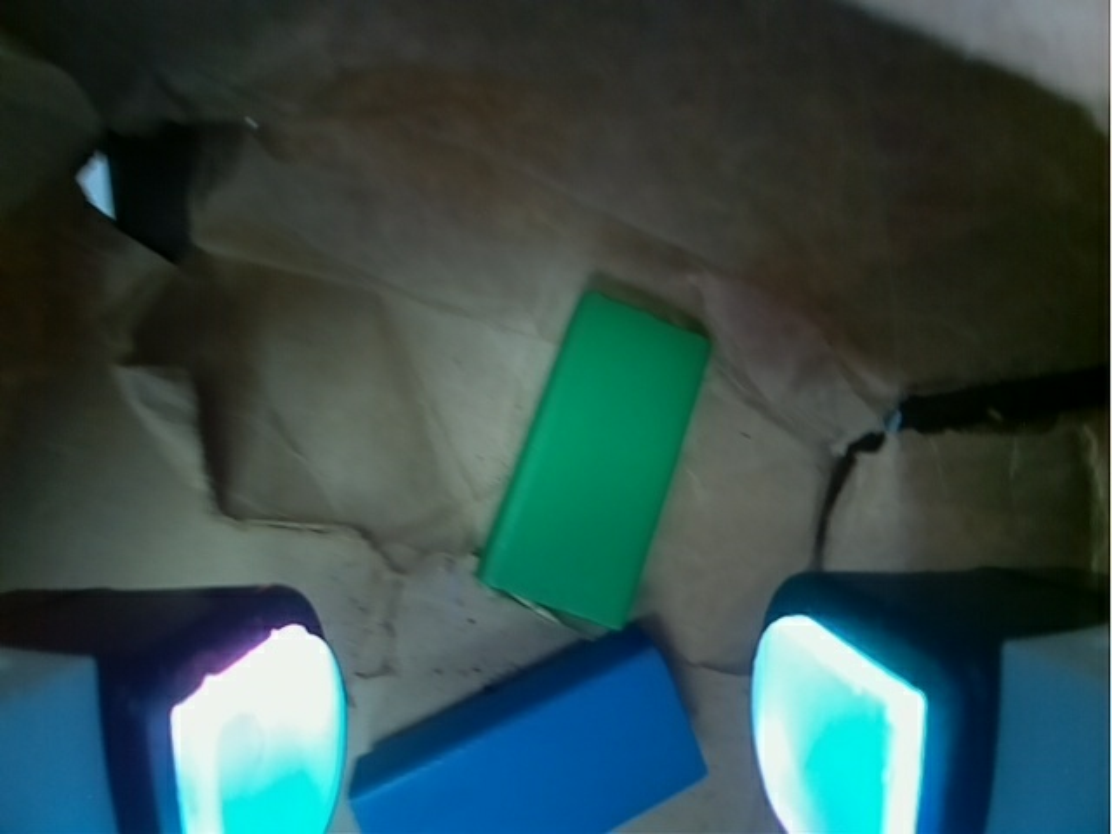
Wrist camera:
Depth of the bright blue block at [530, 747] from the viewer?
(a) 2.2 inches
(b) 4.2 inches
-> b
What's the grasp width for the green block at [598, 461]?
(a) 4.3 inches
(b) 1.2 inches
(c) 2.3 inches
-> b
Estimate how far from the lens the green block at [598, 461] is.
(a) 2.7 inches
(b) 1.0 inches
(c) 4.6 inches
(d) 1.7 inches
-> c
